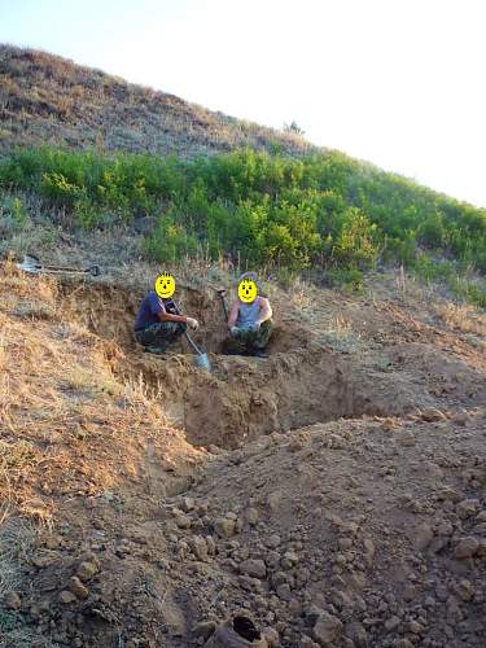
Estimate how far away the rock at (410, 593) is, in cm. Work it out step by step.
Edge pixels: (409, 583), (409, 602)
Physical span ≈ 7.9 cm
Apparent span = 602 − 583 = 19 px
Focal length ≈ 650 px
Depth = focal length × physical span ÷ apparent span = 650 × 7.9 ÷ 19 = 270.3 cm
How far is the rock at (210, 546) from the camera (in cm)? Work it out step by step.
Edge pixels: (209, 535), (213, 555)
Physical span ≈ 9.6 cm
Apparent span = √((213 − 209)² + (555 − 535)²) = 20 px
Depth = focal length × physical span ÷ apparent span = 650 × 9.6 ÷ 20 = 312.0 cm
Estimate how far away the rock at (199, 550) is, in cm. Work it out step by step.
Edge pixels: (196, 535), (202, 561)
Physical span ≈ 12.1 cm
Apparent span = √((202 − 196)² + (561 − 535)²) = 27 px
Depth = focal length × physical span ÷ apparent span = 650 × 12.1 ÷ 27 = 291.3 cm
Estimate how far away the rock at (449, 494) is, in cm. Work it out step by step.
Edge pixels: (435, 495), (459, 497)
Physical span ≈ 11.7 cm
Apparent span = √((459 − 435)² + (497 − 495)²) = 24 px
Depth = focal length × physical span ÷ apparent span = 650 × 11.7 ÷ 24 = 316.9 cm
